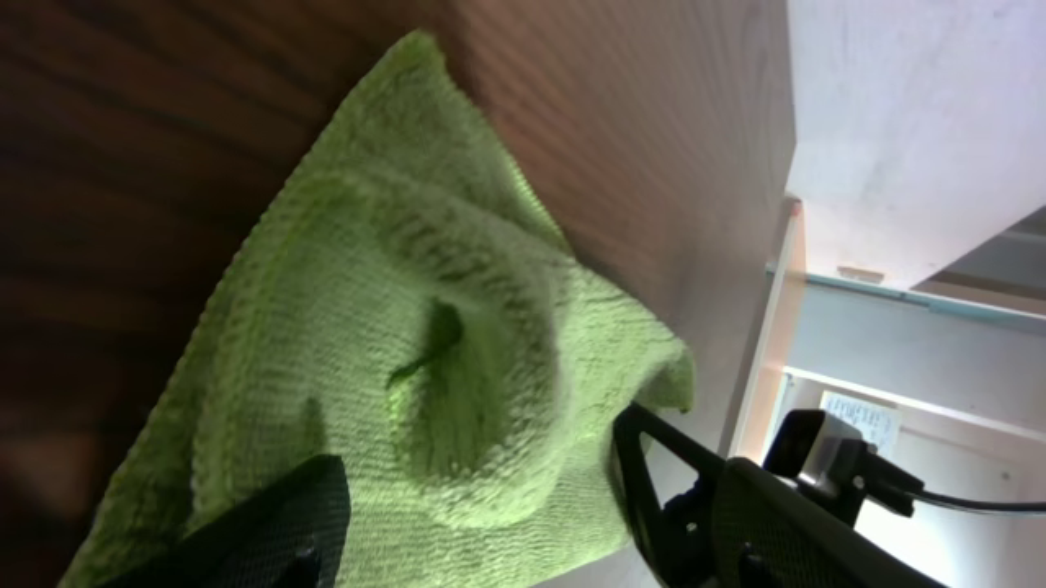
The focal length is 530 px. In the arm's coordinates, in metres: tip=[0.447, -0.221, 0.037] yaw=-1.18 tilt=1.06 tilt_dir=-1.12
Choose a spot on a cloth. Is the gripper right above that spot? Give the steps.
Cloth: at (415, 345)
Spot straight below the gripper: (466, 459)
Gap right in the picture: about 0.012 m (measured in the arm's xy plane; from this camera angle, the point appears left of the landing spot)
Gap up in the picture: about 0.013 m
Picture right, in the arm's axes = (cos(yaw), sin(yaw)) = (cos(-1.18), sin(-1.18)) = (0.381, -0.925)
Picture up, in the arm's axes = (-sin(yaw), cos(yaw)) = (0.925, 0.381)
Move = gap right * picture right + gap up * picture up = 0.012 * (0.381, -0.925) + 0.013 * (0.925, 0.381) = (0.017, -0.006) m
Target = tip + move = (0.447, -0.221) + (0.017, -0.006) = (0.464, -0.227) m
Length of the move = sqrt(0.017^2 + (-0.006)^2) = 0.018 m
Lined up (within 0.02 m)? 0.018 < 0.02, so yes
